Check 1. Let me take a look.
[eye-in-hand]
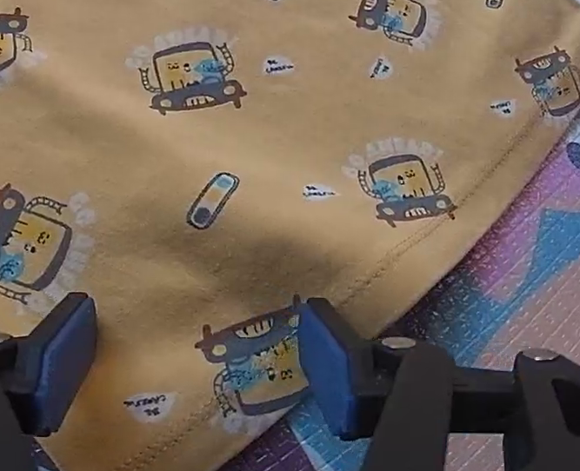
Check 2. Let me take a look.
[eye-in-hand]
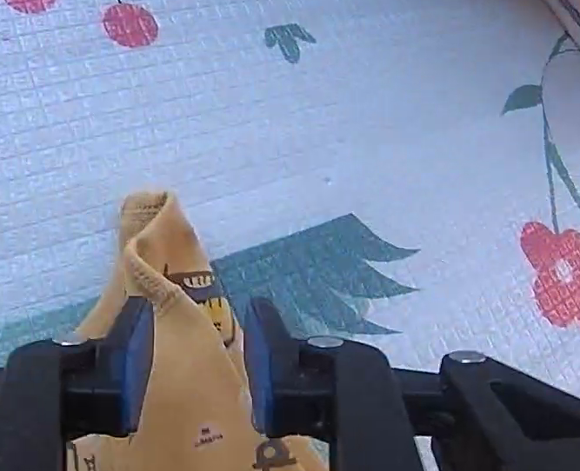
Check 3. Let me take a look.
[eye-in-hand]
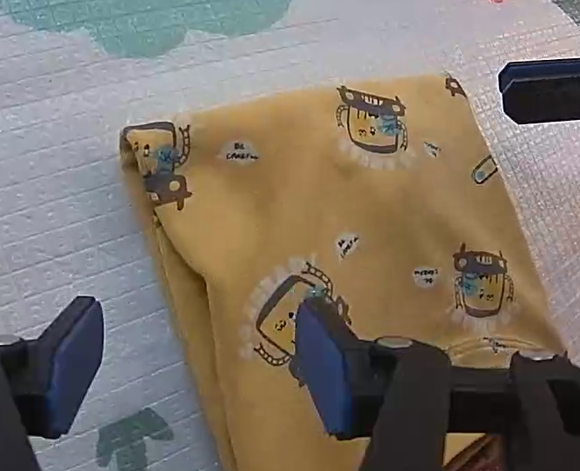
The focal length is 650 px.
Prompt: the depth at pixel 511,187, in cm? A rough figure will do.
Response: 31

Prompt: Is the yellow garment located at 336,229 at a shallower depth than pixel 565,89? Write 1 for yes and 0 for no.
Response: 1

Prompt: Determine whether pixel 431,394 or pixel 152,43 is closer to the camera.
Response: pixel 431,394

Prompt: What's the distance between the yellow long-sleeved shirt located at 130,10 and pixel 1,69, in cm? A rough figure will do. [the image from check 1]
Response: 5

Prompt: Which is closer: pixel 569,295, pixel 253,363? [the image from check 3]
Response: pixel 253,363

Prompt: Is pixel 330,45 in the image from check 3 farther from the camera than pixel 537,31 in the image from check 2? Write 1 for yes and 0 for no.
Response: 0

